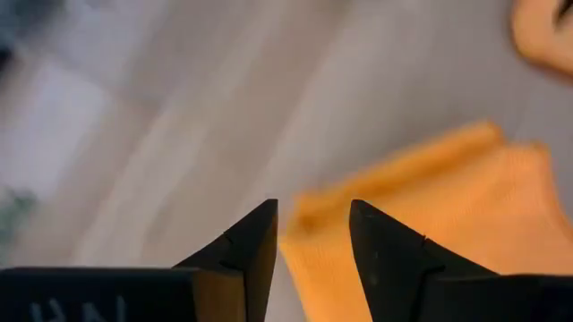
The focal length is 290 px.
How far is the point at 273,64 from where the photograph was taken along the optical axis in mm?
218

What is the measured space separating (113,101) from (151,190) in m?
0.08

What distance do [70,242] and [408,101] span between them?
0.27 metres

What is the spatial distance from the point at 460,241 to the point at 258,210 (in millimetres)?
148

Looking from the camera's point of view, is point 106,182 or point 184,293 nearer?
point 184,293

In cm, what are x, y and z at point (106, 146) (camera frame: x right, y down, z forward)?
(-14.2, -1.4, 22.5)

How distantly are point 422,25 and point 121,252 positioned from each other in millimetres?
274

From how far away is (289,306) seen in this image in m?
0.19

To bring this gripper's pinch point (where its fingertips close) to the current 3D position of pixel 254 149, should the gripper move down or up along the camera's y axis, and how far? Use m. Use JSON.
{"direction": "up", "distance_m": 0.029}

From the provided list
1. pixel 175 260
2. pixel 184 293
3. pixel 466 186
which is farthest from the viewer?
pixel 175 260

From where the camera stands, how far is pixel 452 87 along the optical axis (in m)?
0.20

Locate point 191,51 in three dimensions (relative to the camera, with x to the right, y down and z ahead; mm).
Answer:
(-78, -90, 229)

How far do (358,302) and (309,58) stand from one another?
171 mm

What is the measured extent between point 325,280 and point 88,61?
0.26 m

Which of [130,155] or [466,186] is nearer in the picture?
[466,186]

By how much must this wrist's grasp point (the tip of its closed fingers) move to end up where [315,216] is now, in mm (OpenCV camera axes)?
(7, 15, 80)

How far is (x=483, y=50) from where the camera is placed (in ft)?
0.66

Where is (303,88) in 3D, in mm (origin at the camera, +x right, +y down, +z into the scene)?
(10, -56, 212)

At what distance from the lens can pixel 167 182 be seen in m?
0.21

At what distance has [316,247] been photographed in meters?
0.18

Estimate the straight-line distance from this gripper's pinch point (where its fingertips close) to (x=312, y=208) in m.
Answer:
0.08

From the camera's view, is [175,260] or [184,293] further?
[175,260]

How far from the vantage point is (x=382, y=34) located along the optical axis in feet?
0.69

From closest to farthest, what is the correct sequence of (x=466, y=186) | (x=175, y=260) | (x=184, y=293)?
(x=184, y=293) < (x=466, y=186) < (x=175, y=260)

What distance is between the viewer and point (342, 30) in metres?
0.22

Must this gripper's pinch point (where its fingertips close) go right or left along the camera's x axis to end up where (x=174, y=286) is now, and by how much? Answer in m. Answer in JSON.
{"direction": "left", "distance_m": 0.024}

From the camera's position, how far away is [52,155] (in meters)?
0.23
